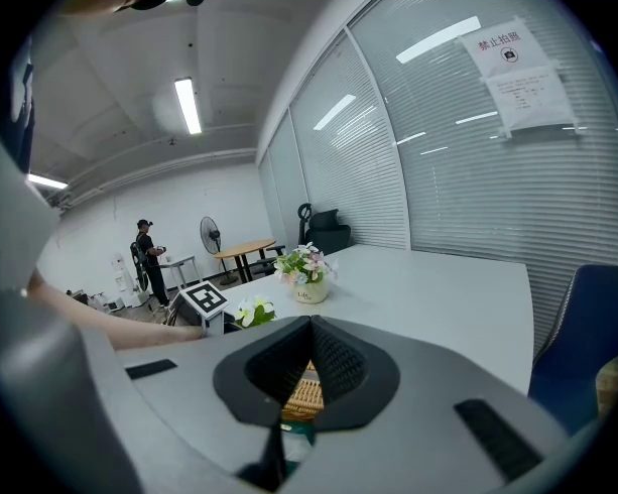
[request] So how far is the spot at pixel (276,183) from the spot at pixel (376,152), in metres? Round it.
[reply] 1.95 m
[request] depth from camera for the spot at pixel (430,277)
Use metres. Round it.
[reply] 0.46 m
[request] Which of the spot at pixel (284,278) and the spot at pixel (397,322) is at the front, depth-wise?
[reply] The spot at pixel (397,322)
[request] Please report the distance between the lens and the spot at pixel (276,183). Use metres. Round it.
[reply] 2.41 m
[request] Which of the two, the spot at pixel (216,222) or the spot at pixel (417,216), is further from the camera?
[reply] The spot at pixel (216,222)
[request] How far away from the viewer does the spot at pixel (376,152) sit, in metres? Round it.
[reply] 0.77 m
